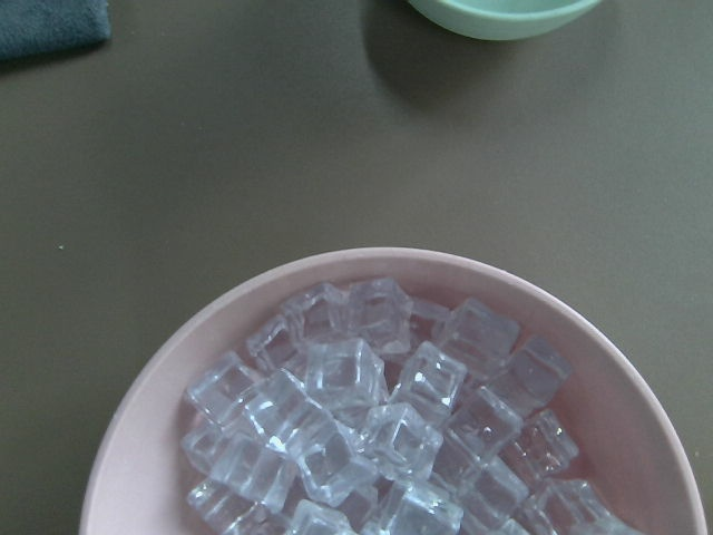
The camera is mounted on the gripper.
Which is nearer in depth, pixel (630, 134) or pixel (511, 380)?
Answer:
Pixel (511, 380)
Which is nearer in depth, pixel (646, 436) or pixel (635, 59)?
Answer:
Pixel (646, 436)
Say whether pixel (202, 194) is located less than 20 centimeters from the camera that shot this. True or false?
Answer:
False
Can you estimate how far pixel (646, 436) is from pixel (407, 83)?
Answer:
20.0 centimeters
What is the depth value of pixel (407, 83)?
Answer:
27.7 centimeters
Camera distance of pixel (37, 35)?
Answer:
27.5 centimeters
